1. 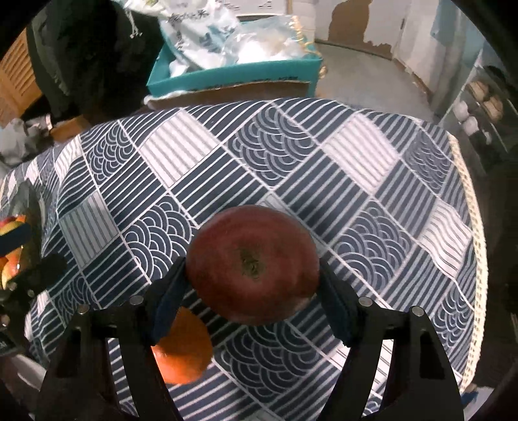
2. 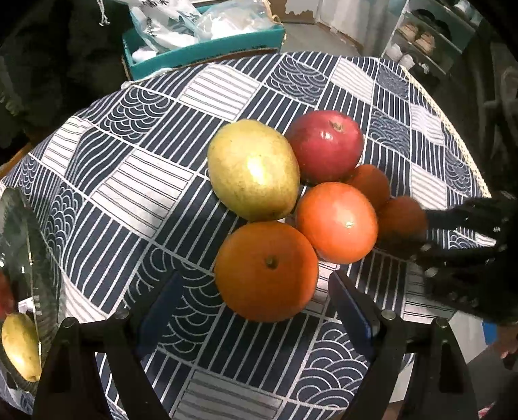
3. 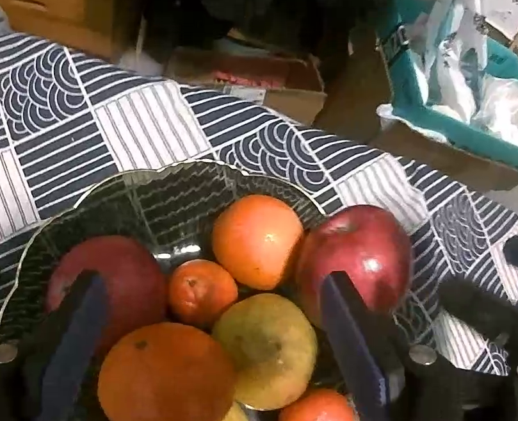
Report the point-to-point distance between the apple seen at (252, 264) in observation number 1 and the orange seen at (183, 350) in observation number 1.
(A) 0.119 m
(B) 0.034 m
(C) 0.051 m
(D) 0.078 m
(D) 0.078 m
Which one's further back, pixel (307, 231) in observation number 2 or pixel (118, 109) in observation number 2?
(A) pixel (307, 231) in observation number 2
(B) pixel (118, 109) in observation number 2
(B) pixel (118, 109) in observation number 2
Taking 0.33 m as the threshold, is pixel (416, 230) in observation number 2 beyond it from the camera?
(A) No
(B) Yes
(A) No
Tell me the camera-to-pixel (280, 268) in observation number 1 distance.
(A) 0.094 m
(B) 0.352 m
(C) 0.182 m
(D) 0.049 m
(A) 0.094 m
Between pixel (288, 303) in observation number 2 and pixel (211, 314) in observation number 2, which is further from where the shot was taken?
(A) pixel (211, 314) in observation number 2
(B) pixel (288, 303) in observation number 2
(A) pixel (211, 314) in observation number 2
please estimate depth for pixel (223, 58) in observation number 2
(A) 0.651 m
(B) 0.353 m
(B) 0.353 m
